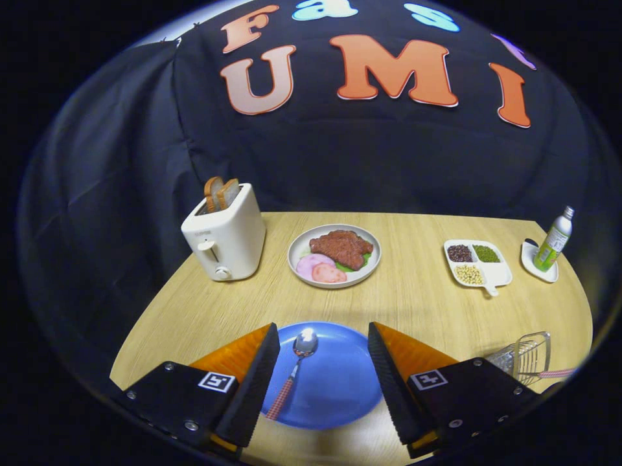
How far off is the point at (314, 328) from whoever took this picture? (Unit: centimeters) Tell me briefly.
29.9 cm, roughly.
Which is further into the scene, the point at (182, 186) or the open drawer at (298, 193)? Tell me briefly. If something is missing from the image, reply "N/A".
N/A
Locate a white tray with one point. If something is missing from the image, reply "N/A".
(479, 261)
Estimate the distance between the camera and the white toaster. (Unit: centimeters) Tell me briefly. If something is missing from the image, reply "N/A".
Looks like 36.9 cm.
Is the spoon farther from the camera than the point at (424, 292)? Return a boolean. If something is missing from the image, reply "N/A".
False
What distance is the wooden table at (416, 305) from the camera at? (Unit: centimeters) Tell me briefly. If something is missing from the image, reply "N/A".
Somewhere near 32.1 cm.
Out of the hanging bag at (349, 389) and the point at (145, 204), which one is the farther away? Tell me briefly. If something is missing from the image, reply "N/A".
N/A
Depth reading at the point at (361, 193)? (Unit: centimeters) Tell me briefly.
Around 69.3 cm.
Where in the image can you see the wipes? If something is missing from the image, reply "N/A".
N/A
